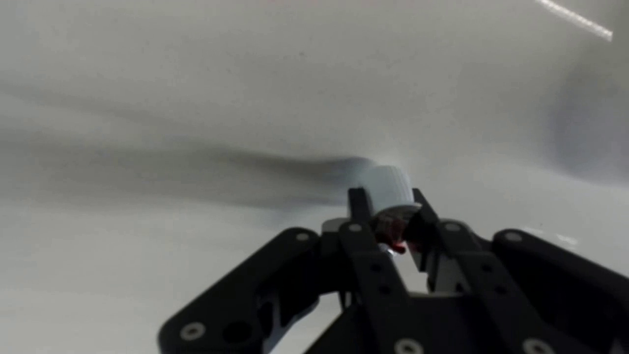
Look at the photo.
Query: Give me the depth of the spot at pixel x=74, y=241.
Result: 19.1 centimetres
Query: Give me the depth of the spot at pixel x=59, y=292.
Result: 22.6 centimetres
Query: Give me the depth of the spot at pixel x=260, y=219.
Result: 19.1 centimetres
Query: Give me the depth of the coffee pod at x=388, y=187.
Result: 15.0 centimetres
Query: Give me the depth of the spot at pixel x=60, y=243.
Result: 19.1 centimetres
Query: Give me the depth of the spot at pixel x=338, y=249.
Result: 12.2 centimetres
